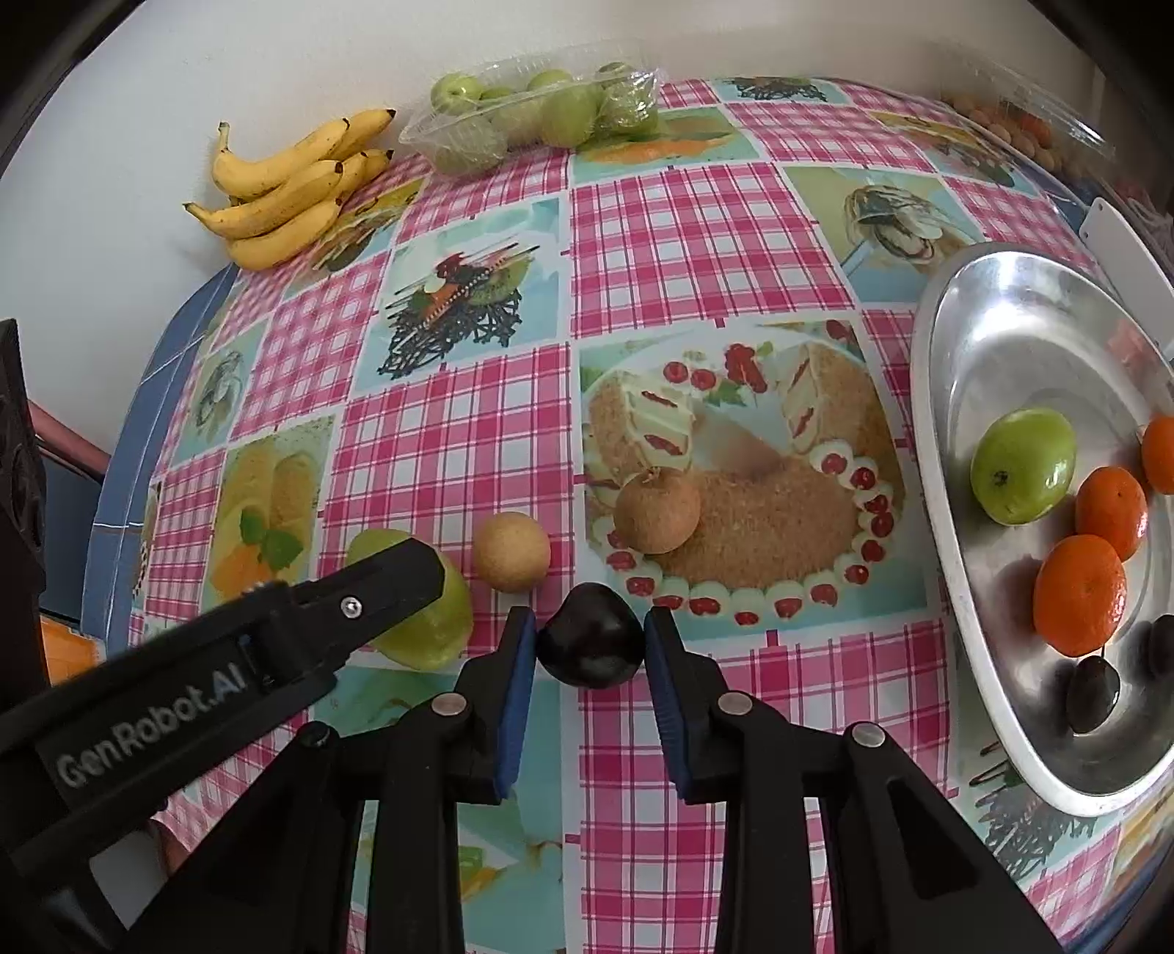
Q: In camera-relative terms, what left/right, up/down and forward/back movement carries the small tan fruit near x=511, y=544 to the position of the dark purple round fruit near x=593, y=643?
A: right 24 millimeters / down 24 millimeters / back 21 millimeters
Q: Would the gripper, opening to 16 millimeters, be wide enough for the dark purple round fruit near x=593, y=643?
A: no
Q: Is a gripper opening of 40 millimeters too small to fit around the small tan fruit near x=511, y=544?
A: no
